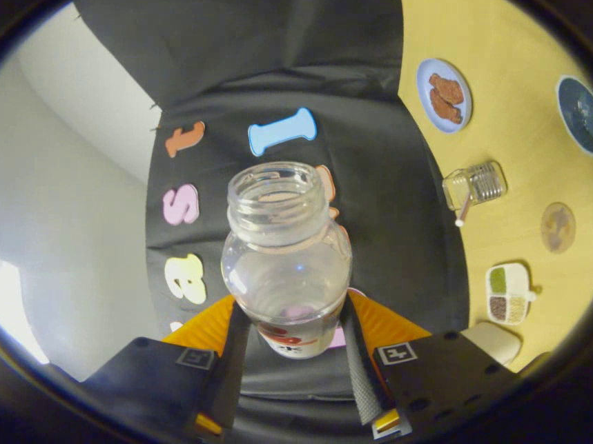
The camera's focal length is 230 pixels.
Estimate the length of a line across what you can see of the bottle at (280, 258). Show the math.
Physical size ≈ 5.9 cm
Endpoints: (222, 254), (350, 265)
Apparent size = sqrt((350 - 222)^2 + (265 - 254)^2) = 128 px
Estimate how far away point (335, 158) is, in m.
0.789
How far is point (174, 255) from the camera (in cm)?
86.2
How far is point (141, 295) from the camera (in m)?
1.377
